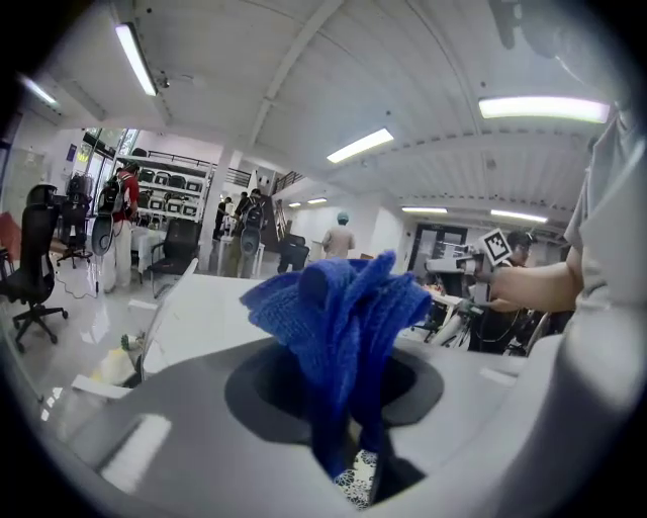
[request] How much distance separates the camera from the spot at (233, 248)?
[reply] Around 237.8 cm.
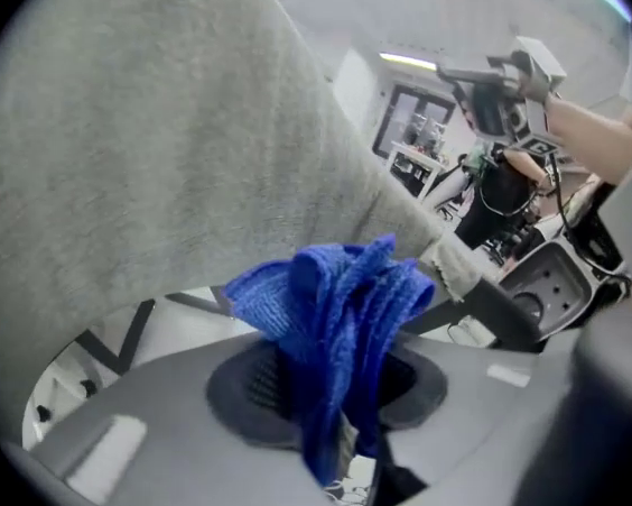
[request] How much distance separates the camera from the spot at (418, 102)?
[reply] Around 331.5 cm.
